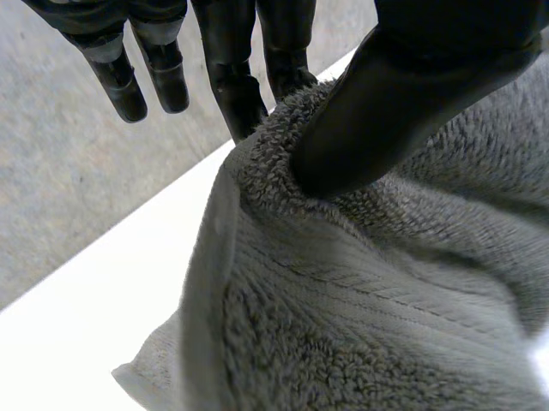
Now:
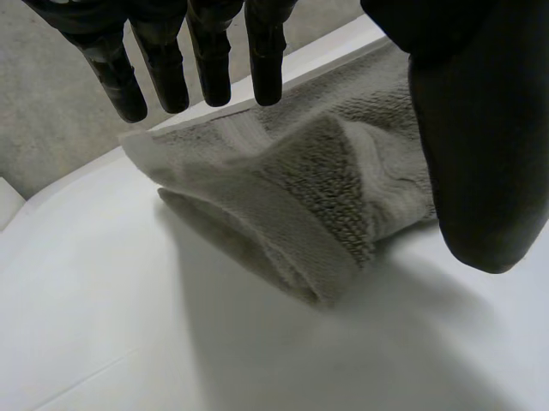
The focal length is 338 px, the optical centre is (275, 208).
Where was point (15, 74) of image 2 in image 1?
out of view
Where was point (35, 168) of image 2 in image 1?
out of view
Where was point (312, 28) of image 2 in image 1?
[219, 134]
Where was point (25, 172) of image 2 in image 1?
out of view
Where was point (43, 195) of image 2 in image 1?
out of view
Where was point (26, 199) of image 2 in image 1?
out of view
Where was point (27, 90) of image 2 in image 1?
out of view
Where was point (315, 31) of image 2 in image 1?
[222, 136]
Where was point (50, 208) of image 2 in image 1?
out of view
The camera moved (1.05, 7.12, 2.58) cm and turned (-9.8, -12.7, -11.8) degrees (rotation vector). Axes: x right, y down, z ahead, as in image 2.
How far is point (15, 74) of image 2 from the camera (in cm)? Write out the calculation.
In image 1: out of view, so can't triangulate
Depth ≈ 53.3 cm
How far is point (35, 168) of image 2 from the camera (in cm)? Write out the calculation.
In image 1: out of view, so can't triangulate
Depth ≈ 59.8 cm
